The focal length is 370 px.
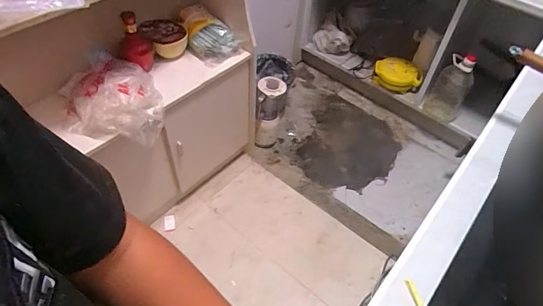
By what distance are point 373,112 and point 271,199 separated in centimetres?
78.2

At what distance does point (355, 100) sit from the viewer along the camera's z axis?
6.649 feet

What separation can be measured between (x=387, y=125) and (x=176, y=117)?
111.7cm

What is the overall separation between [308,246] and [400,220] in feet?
1.397

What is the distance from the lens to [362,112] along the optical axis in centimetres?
200.4

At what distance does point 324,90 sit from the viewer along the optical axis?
209.8 centimetres

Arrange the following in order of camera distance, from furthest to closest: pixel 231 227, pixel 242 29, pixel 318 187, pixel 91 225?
pixel 318 187
pixel 231 227
pixel 242 29
pixel 91 225

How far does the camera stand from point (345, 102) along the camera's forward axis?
6.695 feet

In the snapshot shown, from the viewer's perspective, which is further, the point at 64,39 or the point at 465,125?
the point at 465,125

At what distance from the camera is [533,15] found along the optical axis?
1342 mm

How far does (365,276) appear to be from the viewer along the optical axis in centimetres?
137.6

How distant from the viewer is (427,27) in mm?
1813

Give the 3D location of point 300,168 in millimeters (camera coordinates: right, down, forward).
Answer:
(136, 75, 1761)

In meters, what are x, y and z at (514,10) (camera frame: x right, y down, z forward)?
(0.901, -0.530, 1.369)

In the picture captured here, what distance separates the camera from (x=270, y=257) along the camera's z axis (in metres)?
1.448

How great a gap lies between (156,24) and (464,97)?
1.355 meters

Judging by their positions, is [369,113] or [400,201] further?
[369,113]

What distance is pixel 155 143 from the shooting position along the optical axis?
1.089 m

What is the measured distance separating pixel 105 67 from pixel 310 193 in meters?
0.972

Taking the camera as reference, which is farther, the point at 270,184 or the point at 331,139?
the point at 331,139

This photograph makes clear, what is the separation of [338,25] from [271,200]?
121.6cm

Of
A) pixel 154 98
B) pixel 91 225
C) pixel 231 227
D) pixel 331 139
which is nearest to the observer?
pixel 91 225

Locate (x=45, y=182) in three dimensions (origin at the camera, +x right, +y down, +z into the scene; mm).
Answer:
(-164, 22, 268)
